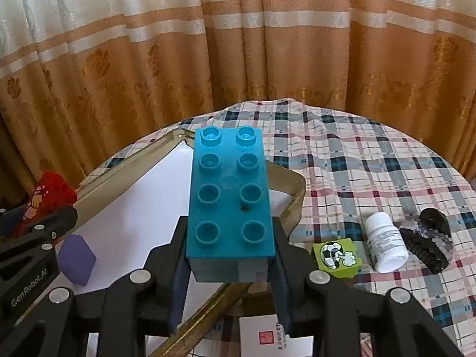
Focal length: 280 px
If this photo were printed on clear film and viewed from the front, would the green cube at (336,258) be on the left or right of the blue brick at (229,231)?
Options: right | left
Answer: right
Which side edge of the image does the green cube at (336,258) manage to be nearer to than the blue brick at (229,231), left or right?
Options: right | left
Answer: right
